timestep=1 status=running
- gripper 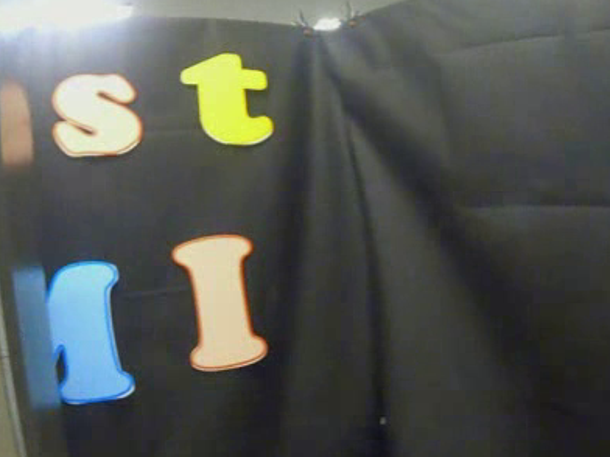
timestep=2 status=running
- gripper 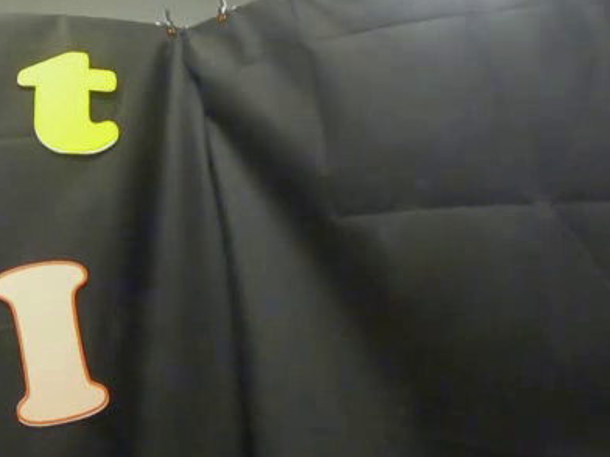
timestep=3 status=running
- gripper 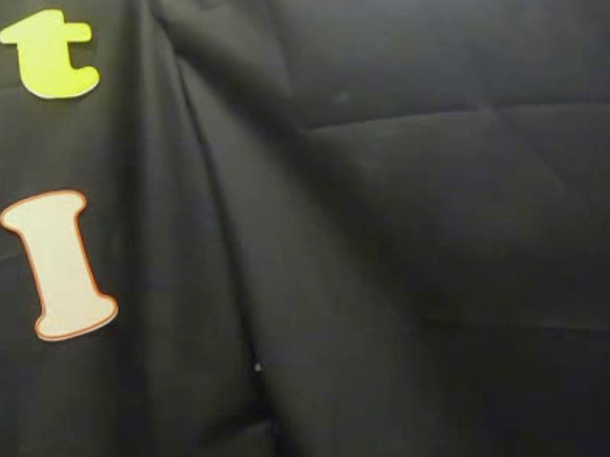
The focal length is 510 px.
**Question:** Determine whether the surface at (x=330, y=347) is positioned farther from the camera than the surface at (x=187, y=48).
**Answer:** No

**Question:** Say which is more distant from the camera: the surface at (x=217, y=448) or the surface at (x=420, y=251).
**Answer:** The surface at (x=217, y=448)

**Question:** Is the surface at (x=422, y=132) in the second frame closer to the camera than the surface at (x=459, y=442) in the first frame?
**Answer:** Yes

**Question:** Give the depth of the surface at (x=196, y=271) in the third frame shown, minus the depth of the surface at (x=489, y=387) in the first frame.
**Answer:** 13.8 centimeters

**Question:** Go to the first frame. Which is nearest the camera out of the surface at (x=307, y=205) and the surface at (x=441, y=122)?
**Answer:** The surface at (x=441, y=122)

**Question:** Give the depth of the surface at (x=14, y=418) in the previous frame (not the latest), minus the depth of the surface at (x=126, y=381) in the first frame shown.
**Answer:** -22.1 centimeters

